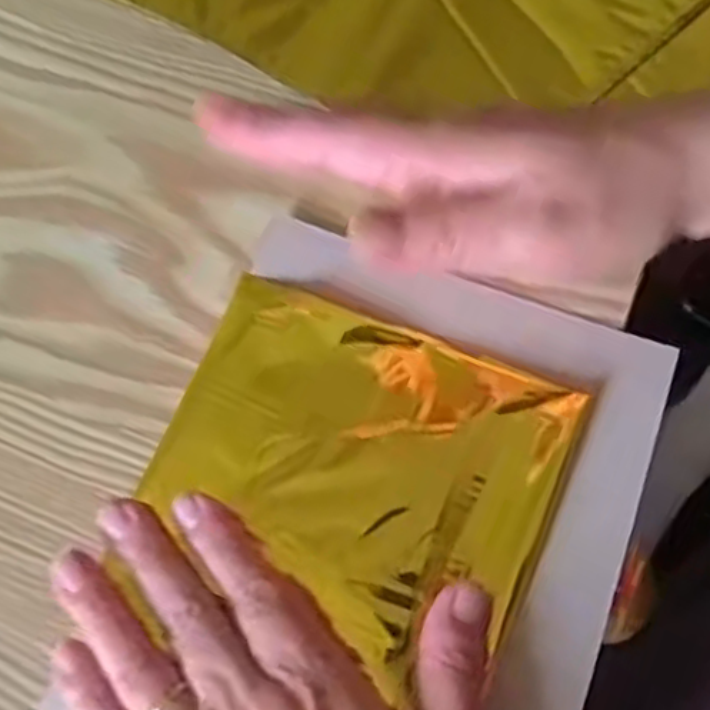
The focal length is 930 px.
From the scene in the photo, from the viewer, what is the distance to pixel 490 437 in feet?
1.108

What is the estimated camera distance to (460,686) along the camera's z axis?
0.957ft

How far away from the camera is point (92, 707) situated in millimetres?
301

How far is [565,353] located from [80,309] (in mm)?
186

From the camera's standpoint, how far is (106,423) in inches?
13.88

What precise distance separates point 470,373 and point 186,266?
0.119 meters

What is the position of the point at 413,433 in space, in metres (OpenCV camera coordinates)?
(0.022, 0.028, 0.339)

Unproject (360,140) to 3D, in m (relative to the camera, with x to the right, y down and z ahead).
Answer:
(0.002, -0.065, 0.280)

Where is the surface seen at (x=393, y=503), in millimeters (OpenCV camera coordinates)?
(14, 52, 333)

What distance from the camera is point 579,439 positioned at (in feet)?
1.106

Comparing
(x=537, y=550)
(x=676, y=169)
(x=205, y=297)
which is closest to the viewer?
(x=676, y=169)

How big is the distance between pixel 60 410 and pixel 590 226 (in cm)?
20.8

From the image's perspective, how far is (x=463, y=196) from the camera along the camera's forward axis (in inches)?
10.35

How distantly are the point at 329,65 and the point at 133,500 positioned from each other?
198 millimetres

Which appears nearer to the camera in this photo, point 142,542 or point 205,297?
point 142,542

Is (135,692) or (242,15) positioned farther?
(242,15)

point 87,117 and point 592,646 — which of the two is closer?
point 592,646

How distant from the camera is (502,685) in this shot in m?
0.317

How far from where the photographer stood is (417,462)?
33.7 cm

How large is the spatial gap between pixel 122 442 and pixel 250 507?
5.5cm

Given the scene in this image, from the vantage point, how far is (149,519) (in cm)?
32.7

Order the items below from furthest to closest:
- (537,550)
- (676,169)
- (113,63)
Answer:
(113,63) → (537,550) → (676,169)

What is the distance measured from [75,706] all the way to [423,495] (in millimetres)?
129
